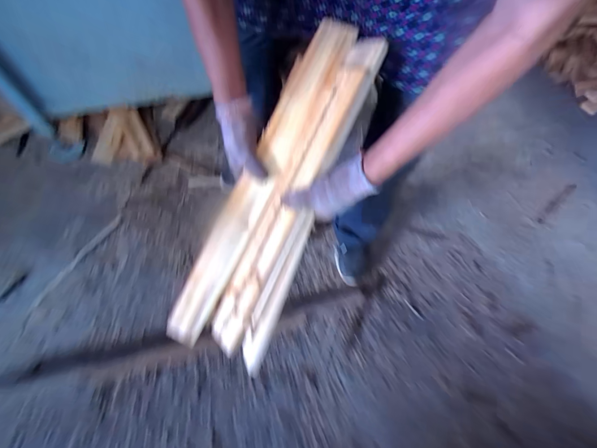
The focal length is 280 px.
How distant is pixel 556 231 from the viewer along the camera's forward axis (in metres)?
1.03

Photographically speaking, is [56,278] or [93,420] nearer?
[93,420]

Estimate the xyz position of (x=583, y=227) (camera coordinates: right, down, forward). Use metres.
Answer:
(1.037, 0.015, 1.060)

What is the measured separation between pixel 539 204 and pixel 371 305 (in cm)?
77.0

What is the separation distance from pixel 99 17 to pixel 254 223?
73.1 centimetres

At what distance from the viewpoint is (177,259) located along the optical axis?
850 mm

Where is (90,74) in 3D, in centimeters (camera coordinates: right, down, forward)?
(-57.7, -41.2, 76.8)

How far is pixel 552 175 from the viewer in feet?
3.82

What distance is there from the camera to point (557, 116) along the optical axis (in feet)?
4.22

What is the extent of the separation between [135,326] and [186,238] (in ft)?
0.93

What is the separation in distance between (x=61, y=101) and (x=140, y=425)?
888 millimetres

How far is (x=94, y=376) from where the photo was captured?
2.261 ft

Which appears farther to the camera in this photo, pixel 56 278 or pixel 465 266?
pixel 465 266

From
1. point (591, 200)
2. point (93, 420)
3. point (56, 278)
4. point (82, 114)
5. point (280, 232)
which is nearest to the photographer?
point (280, 232)

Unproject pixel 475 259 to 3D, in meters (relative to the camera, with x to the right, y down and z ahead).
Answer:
(0.585, 0.120, 0.951)

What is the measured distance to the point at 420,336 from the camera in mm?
822

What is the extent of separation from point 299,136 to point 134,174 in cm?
76.9

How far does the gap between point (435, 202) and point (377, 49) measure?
2.519ft

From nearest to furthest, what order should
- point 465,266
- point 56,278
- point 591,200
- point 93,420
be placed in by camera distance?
point 93,420
point 56,278
point 465,266
point 591,200

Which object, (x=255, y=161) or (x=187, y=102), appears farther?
(x=187, y=102)

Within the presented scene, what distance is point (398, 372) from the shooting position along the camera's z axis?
2.542 feet

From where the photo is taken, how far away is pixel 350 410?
72.3 cm

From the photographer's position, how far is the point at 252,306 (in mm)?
479
